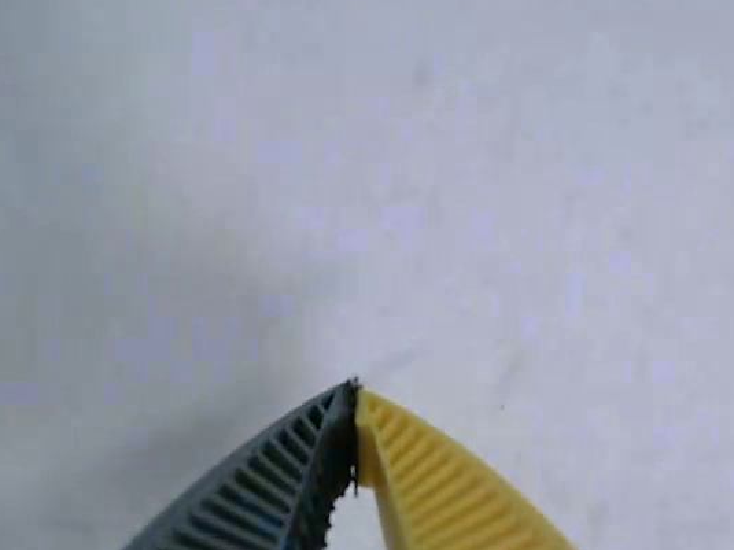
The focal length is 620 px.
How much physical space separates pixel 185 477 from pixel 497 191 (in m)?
0.104

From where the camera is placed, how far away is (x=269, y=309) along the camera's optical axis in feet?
0.498

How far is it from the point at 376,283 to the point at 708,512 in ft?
0.336

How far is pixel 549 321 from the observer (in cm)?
15.8

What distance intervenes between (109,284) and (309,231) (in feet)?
0.160

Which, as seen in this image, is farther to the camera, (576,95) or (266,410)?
(576,95)

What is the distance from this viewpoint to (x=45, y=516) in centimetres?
13.9

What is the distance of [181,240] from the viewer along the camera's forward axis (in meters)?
0.153

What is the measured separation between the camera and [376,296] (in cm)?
15.5

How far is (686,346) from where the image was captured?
0.161m

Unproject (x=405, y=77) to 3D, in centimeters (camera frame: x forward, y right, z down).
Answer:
(16.6, 1.0, -5.2)

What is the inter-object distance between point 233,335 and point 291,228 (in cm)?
3.0

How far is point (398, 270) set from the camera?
157mm

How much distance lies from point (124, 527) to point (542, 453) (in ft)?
0.327

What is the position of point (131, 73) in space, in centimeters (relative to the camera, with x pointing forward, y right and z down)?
(15.9, -5.9, -5.0)

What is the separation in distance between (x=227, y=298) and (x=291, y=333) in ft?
0.058

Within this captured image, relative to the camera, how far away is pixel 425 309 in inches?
6.12

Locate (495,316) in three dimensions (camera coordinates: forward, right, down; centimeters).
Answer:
(15.7, 3.3, 1.1)

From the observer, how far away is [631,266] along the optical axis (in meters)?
0.163

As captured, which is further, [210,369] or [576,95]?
[576,95]
